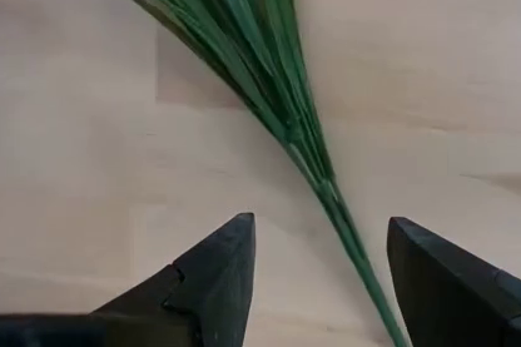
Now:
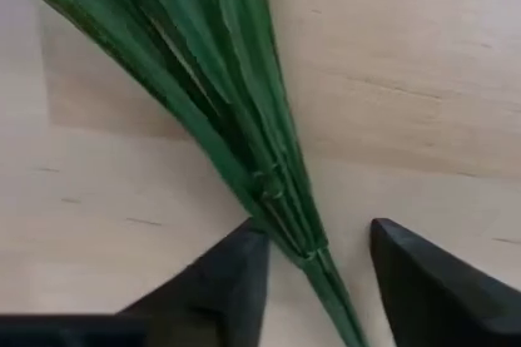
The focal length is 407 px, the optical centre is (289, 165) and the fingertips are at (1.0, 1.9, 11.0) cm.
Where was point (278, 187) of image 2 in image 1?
[300, 131]
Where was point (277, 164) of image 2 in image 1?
[300, 116]
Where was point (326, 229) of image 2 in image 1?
[334, 166]
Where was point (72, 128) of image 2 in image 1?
[170, 104]
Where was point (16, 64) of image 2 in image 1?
[136, 64]
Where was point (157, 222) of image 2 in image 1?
[223, 170]
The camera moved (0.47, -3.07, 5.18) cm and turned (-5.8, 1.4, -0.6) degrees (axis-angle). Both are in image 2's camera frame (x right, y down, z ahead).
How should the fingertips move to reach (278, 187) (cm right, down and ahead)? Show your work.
Match in image 1: (300, 131)
Lens distortion: small
Corrected for the turn = (300, 131) rotated by (5.8, -1.4, 0.6) degrees = (291, 89)
Parallax in y = 89 − 187 = -98 px
Pixels from centre = 89 − 165 = -76 px
Depth = (focal length × move down − pixels from centre × move ahead) / parallax = (407 × (-3.07) − (-76) × 5.18) / (-98) = (-1249.49 − (-393.68)) / (-98) = -855.81 / (-98) = 8.7 cm
Right of the camera = (x − centre x) × depth / focal length = (278 − 289) × 8.7 / 407 = -0.2 cm
Down from the camera = (y − centre y) × depth / focal length = (187 − 165) × 8.7 / 407 = 0.5 cm
Offset = (right, down, depth) − fingertips = (-0.2, 0.5, 8.7) − (1.0, 1.9, 11.0) = (-1.2, -1.4, -2.3) cm
Between the fingers? no
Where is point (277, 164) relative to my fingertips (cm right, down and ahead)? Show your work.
Match in image 1: (300, 116)
Lens distortion: small
Corrected for the turn = (300, 116) rotated by (5.8, -1.4, 0.6) degrees = (291, 74)
Parallax in y = 74 − 164 = -90 px
Pixels from centre = 74 − 165 = -91 px
Depth = (focal length × move down − pixels from centre × move ahead) / parallax = (407 × (-3.07) − (-91) × 5.18) / (-90) = (-1249.49 − (-471.38)) / (-90) = -778.11 / (-90) = 8.6 cm
Right of the camera = (x − centre x) × depth / focal length = (277 − 289) × 8.6 / 407 = -0.3 cm
Down from the camera = (y − centre y) × depth / focal length = (164 − 165) × 8.6 / 407 = 0.0 cm
Offset = (right, down, depth) − fingertips = (-0.3, 0.0, 8.6) − (1.0, 1.9, 11.0) = (-1.3, -1.9, -2.4) cm
Between the fingers? no
